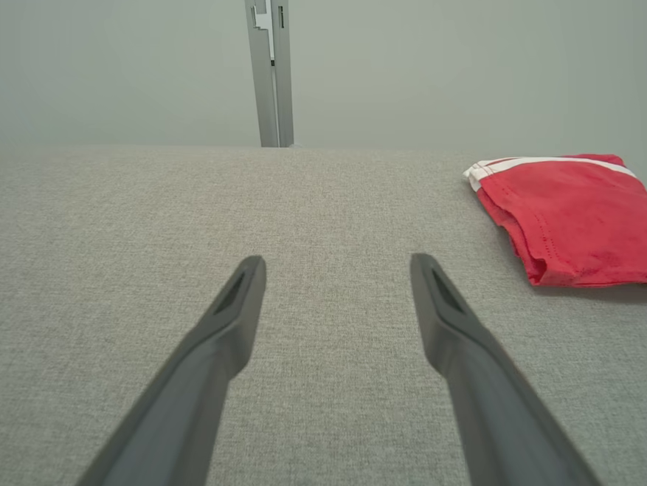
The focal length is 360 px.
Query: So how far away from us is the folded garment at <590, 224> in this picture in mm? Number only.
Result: 253
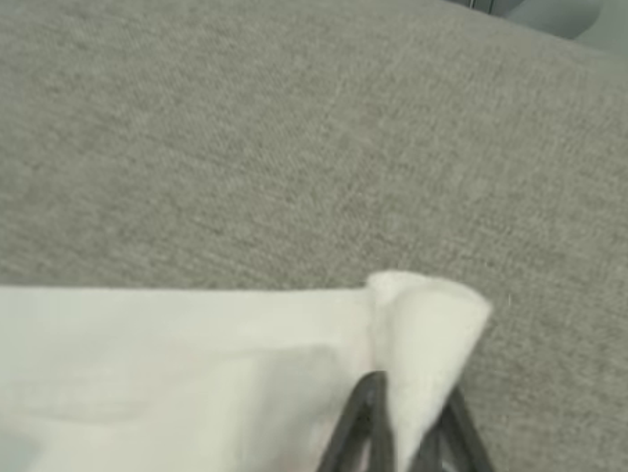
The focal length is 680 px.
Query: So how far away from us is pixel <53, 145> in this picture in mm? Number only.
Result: 136
